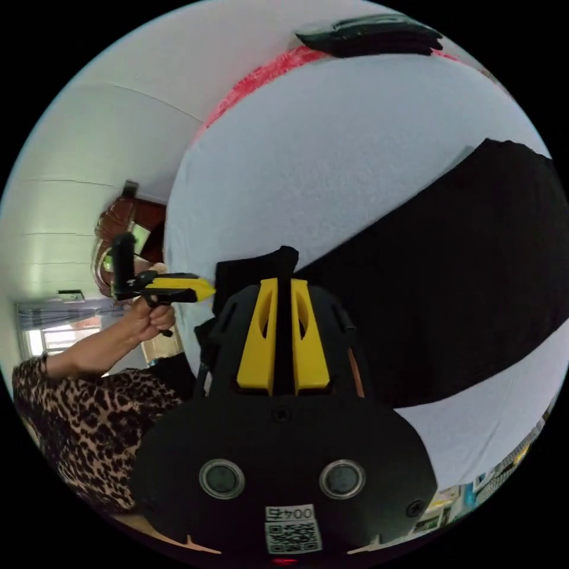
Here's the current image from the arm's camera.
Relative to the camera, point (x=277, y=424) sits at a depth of 4 cm.
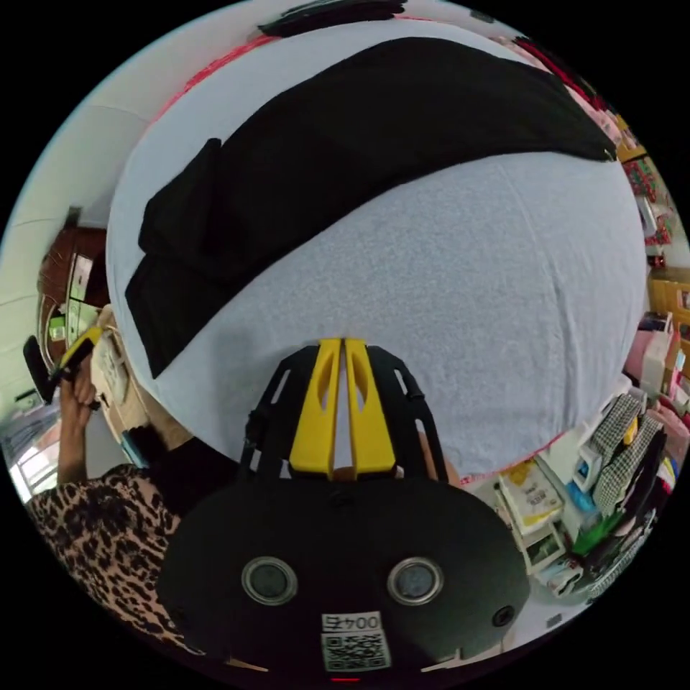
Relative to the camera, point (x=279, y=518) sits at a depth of 4 cm.
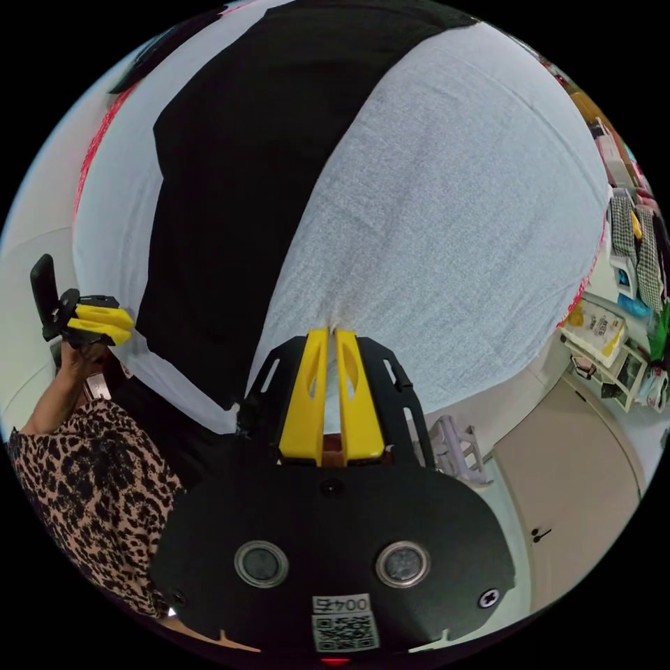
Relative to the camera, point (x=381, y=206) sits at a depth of 16 cm.
